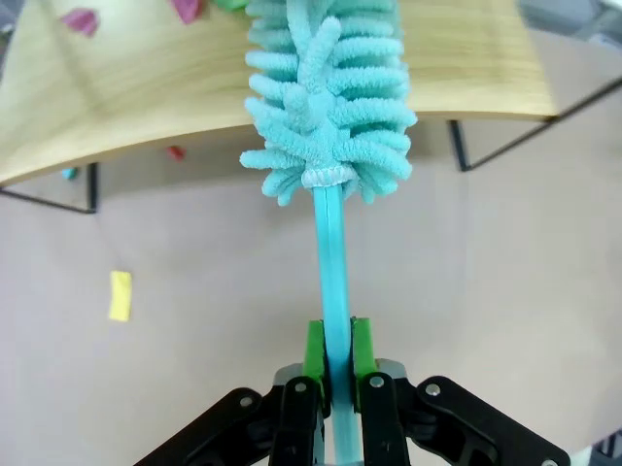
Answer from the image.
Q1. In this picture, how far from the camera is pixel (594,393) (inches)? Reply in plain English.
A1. Around 13.4 in.

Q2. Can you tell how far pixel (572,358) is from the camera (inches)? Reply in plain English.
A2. It's roughly 13.4 in from the lens.

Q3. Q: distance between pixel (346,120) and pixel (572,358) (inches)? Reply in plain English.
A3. Close to 16.9 in.

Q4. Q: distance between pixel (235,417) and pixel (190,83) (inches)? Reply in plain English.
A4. Estimated: 6.7 in.

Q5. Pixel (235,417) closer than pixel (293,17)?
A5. yes

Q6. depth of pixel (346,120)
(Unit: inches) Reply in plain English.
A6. Looks like 4.7 in.

